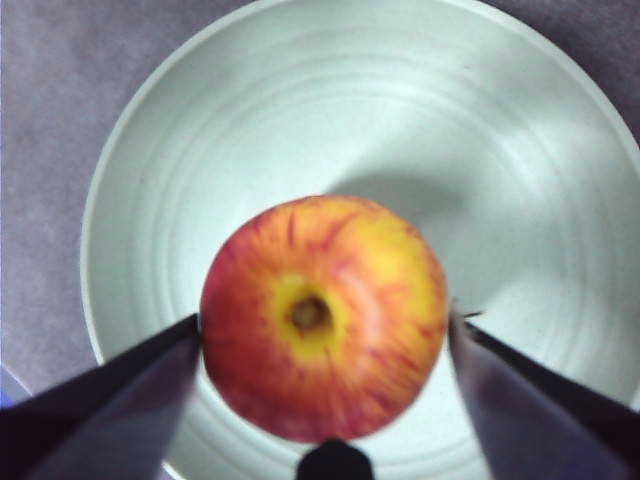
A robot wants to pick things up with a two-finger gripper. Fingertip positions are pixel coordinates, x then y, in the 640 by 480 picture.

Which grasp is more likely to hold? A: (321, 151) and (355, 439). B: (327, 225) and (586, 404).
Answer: A

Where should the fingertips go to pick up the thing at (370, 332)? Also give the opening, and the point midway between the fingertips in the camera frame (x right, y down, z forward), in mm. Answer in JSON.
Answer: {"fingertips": [[221, 209], [454, 388]], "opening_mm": 88, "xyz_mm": [2, 17, 136]}

